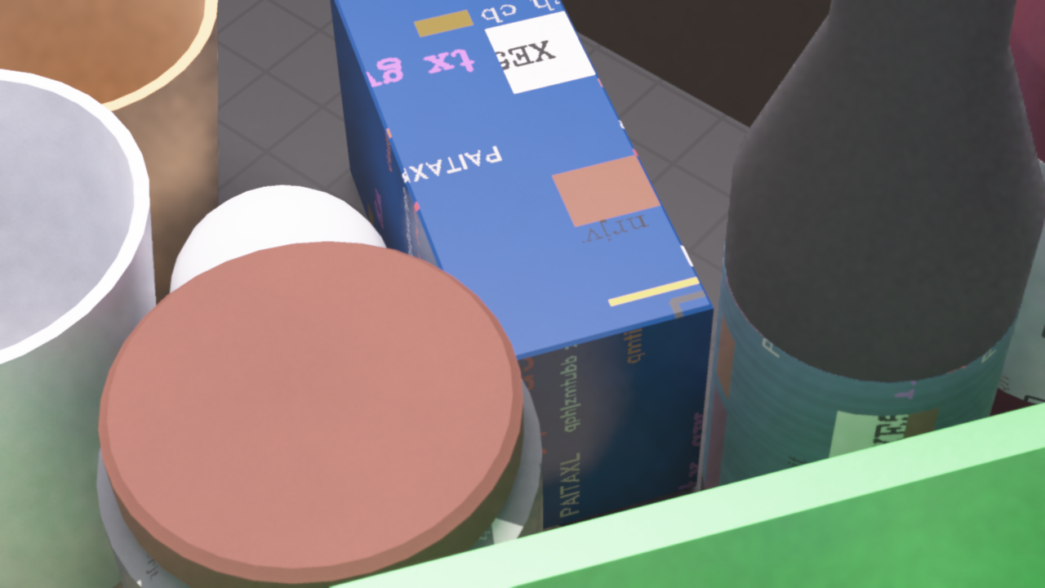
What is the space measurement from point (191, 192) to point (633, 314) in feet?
0.44

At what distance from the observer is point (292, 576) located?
356 mm

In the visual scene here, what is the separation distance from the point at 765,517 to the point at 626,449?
12.6 cm

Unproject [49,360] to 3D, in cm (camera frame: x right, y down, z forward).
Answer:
(-9.5, 1.3, 39.6)

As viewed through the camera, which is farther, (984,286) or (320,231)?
(320,231)

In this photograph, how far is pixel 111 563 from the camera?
474mm

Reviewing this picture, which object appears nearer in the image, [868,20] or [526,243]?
[868,20]

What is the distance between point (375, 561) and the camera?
35.8 cm

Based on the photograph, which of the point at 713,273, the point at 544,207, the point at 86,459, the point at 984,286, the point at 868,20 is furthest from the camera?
the point at 713,273

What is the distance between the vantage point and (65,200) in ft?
1.50

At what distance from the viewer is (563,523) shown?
49.3 centimetres

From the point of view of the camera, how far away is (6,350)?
38.9 cm

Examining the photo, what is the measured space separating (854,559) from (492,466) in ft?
0.23

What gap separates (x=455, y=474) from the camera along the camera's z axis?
14.51 inches

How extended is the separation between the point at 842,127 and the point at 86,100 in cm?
17.6

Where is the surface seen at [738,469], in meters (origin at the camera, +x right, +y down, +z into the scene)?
(0.046, 0.038, 0.422)

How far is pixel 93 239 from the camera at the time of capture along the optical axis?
46.2cm
